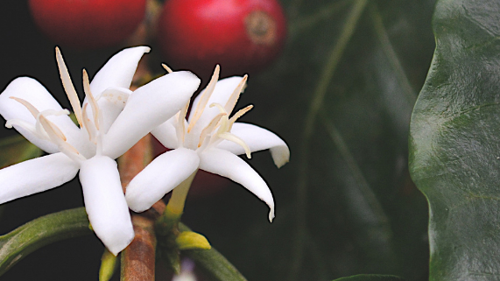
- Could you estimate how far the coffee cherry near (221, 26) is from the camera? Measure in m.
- 0.14m
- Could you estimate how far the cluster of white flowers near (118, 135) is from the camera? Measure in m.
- 0.11m
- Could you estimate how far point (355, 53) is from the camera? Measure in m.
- 0.16m
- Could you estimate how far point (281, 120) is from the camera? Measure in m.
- 0.16m
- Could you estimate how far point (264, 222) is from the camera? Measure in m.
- 0.16m
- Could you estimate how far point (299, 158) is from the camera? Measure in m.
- 0.16m
